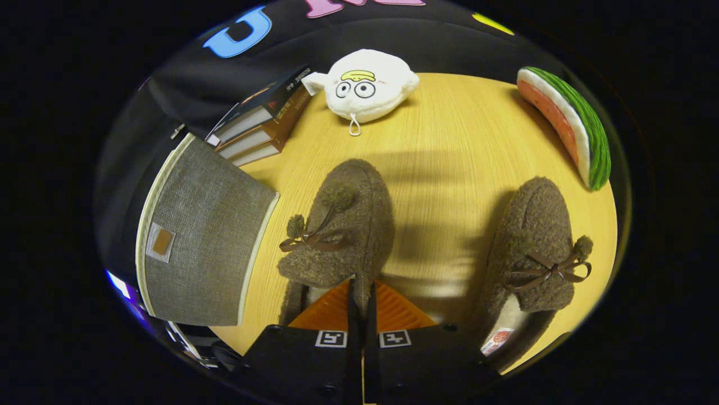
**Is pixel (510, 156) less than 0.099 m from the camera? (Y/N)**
N

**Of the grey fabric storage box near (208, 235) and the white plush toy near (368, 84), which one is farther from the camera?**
The white plush toy

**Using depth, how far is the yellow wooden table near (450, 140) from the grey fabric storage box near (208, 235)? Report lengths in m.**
0.342 m

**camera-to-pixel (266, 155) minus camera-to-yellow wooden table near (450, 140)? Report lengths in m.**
0.106 m

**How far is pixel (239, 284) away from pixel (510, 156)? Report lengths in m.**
0.433 m

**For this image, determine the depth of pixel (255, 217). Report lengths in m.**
0.233 m

